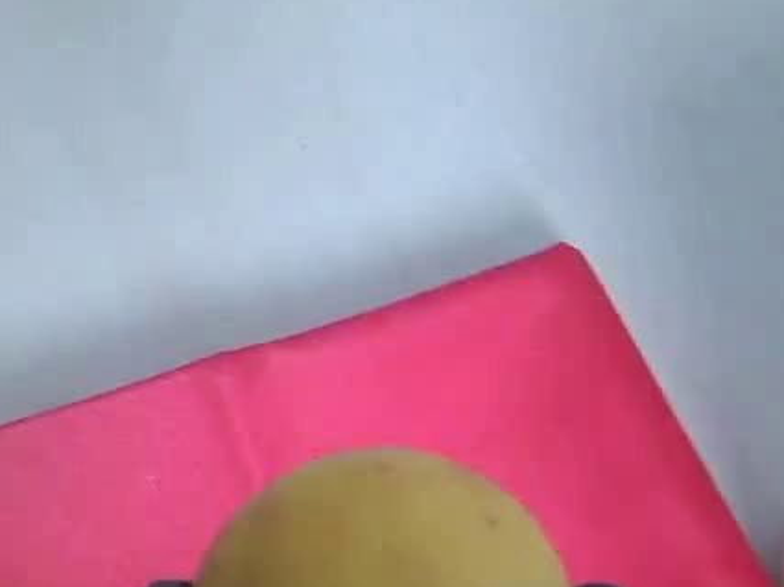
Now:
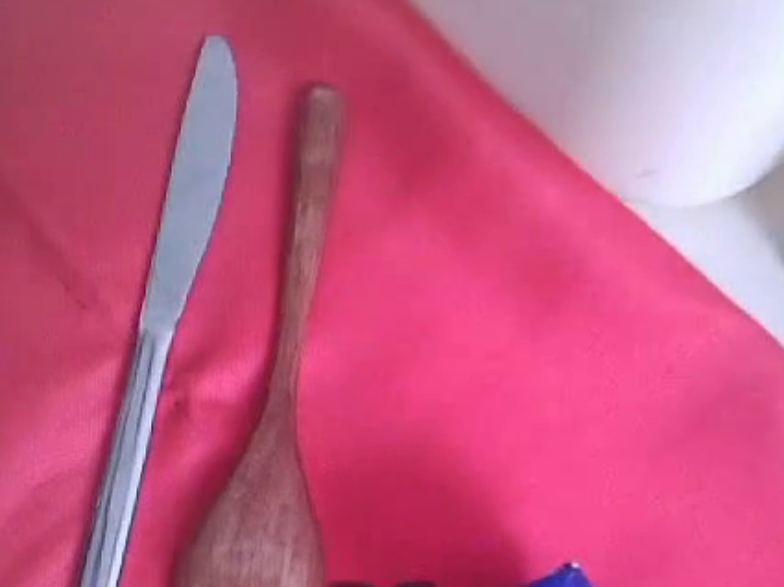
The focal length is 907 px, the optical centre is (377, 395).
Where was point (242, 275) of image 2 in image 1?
out of view
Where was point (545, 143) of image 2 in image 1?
out of view
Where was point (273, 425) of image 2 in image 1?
out of view
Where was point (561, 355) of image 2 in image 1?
out of view
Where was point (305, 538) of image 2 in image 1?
out of view
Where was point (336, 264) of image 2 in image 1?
out of view
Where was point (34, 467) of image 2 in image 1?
out of view
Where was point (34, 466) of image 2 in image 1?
out of view
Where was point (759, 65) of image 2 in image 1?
out of view
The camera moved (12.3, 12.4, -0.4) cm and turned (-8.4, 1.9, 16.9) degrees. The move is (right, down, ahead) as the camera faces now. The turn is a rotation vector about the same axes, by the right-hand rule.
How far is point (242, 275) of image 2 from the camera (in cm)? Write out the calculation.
Match in image 1: out of view, so can't triangulate
Depth ≈ 27.2 cm
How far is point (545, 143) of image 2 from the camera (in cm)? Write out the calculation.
Match in image 1: out of view, so can't triangulate
Depth ≈ 27.3 cm
